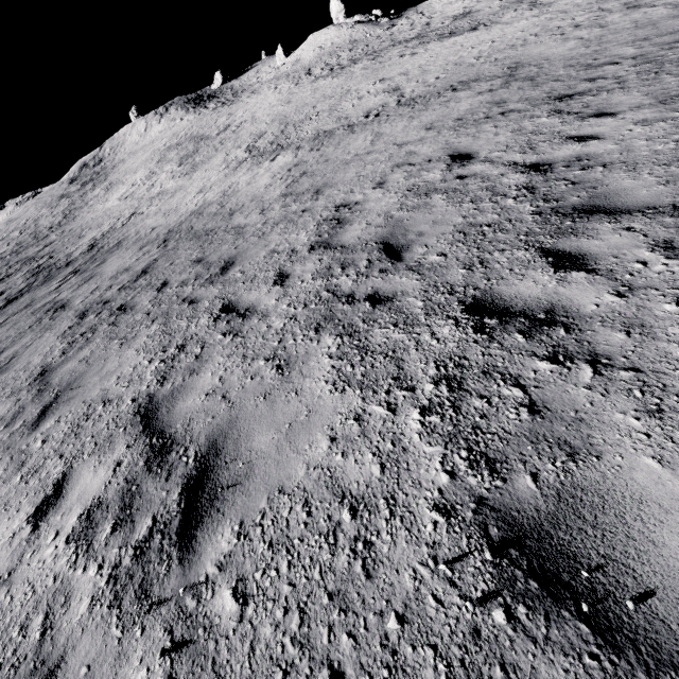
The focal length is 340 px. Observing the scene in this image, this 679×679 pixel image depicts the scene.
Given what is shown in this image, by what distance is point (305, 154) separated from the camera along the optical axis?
15586 millimetres

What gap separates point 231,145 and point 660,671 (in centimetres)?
3236

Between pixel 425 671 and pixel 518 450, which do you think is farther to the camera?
pixel 518 450

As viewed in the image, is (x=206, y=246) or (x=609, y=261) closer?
(x=609, y=261)

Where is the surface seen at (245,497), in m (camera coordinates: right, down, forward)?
(-0.73, 1.22, 2.63)

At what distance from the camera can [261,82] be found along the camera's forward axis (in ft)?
164

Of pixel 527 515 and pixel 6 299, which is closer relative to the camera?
pixel 527 515

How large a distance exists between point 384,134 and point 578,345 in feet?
40.8

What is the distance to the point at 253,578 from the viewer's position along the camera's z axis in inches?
83.8

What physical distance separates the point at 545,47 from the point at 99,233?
2577cm

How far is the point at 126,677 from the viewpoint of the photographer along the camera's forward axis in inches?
77.0

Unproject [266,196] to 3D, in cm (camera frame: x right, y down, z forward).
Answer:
(-261, -513, 1221)

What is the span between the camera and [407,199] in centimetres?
677

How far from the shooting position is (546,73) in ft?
33.5

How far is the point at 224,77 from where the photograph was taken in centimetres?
6456

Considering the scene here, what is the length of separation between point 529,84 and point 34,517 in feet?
47.0

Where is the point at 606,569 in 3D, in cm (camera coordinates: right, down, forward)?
(124, 107, 158)

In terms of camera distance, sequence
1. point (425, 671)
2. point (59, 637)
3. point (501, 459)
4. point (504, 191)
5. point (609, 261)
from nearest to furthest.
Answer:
point (425, 671) → point (501, 459) → point (59, 637) → point (609, 261) → point (504, 191)

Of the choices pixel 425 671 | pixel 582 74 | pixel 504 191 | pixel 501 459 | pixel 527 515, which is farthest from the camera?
pixel 582 74

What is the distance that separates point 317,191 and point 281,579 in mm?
9921

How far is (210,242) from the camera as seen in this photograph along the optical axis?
1012cm

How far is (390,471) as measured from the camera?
236cm

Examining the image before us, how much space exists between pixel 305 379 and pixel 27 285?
1984cm
